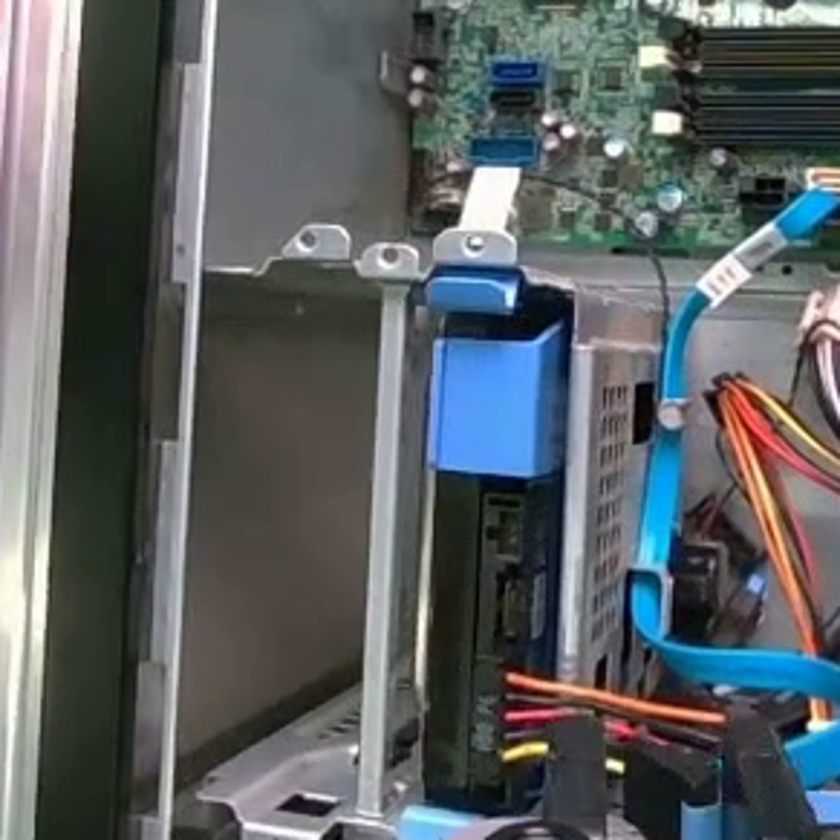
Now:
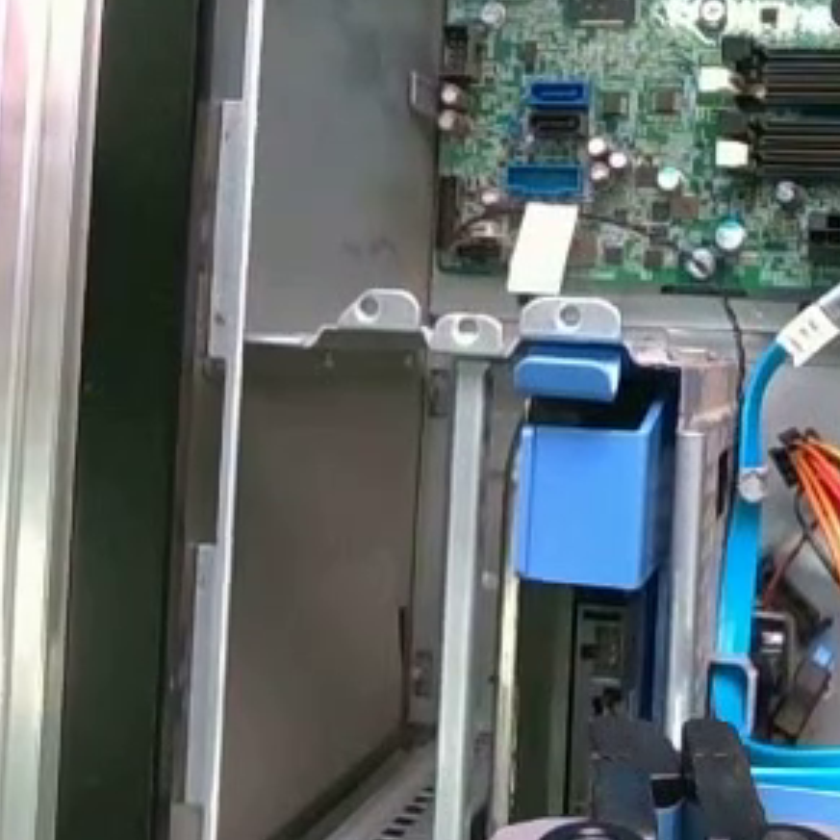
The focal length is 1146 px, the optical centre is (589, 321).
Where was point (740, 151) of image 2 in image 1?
[674, 120]
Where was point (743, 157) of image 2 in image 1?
[677, 126]
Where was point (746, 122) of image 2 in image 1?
[681, 95]
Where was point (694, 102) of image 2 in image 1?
[638, 78]
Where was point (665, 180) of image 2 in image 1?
[611, 149]
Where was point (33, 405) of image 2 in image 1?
[52, 366]
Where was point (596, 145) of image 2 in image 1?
[548, 118]
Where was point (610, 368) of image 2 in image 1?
[507, 287]
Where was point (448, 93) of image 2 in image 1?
[417, 74]
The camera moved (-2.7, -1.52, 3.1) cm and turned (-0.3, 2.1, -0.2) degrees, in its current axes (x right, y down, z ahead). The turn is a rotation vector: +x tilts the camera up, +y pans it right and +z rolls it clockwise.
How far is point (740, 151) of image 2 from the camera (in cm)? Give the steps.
In image 1: (674, 120)
Lens distortion: small
With the camera's turn undone = (674, 120) rotated by (0.3, -2.1, 0.2) degrees = (633, 114)
Shift in x = 633 - 740 = -107 px
Pixels from centre = 633 - 589 = 44 px
Depth = (focal length × move right - pixels from centre × move ahead) / shift = (1146 × (-2.7) - 44 × 3.1) / (-107) = (-3094.2 - 136.4) / (-107) = -3230.6 / (-107) = 30.2 cm
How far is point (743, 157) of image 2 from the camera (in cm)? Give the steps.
In image 1: (677, 126)
Lens distortion: small
With the camera's turn undone = (677, 126) rotated by (0.3, -2.1, 0.2) degrees = (636, 120)
Shift in x = 636 - 743 = -107 px
Pixels from centre = 636 - 589 = 47 px
Depth = (focal length × move right - pixels from centre × move ahead) / shift = (1146 × (-2.7) - 47 × 3.1) / (-107) = (-3094.2 - 145.7) / (-107) = -3239.9 / (-107) = 30.3 cm
